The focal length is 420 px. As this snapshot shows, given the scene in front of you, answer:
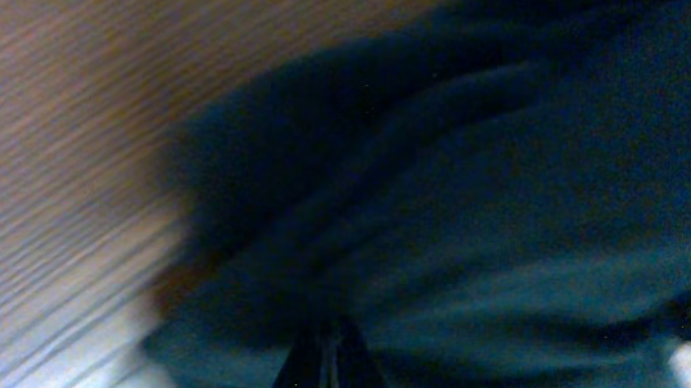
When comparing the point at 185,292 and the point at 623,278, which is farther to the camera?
the point at 623,278

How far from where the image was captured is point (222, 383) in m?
0.110

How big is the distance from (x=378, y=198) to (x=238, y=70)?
1.86 inches

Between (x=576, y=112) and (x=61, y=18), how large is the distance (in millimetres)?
133

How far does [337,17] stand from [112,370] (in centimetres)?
10.6

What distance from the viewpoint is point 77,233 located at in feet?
0.308

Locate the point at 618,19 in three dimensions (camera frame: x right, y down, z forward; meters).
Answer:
(0.080, -0.051, 0.123)

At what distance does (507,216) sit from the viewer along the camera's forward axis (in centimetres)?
12.0

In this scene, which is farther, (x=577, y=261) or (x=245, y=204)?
(x=577, y=261)

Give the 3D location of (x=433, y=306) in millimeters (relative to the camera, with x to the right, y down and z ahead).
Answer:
(24, 31, 118)

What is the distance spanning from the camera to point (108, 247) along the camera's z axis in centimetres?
9.7

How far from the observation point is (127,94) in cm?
9.2

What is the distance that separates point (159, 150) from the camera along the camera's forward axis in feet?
0.317

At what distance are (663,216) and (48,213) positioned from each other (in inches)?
6.87

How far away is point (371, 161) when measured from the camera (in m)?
0.108

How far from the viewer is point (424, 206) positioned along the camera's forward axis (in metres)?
0.112

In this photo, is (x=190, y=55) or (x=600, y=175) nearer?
(x=190, y=55)

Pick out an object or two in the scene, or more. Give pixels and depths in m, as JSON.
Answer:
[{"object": "T-shirt", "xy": [501, 212], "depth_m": 0.119}]
